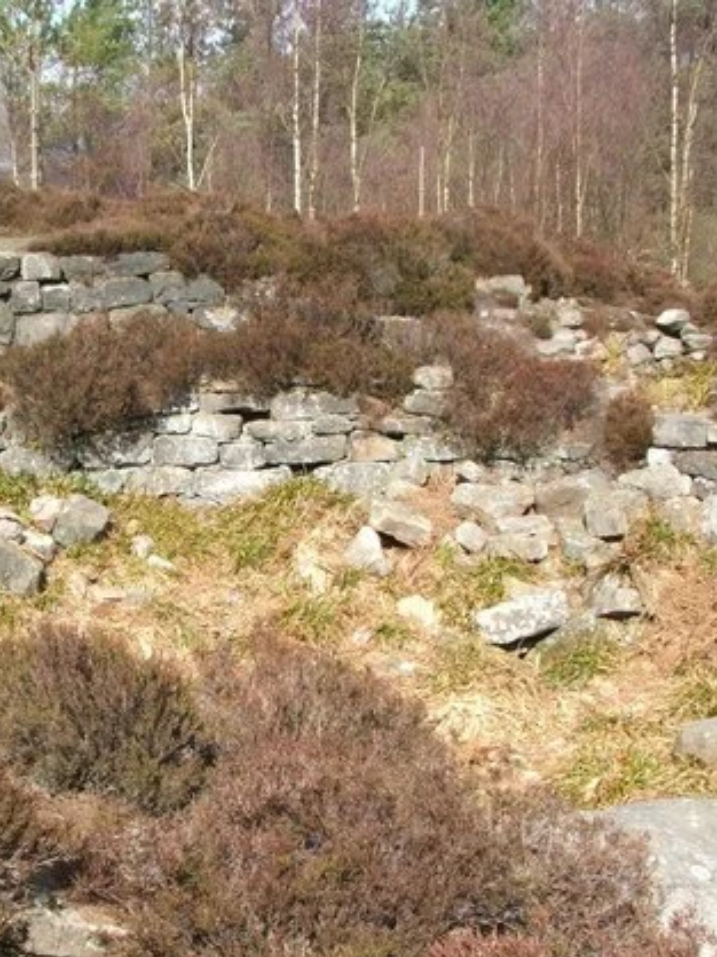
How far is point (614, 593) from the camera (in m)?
7.156
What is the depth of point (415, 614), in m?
7.406
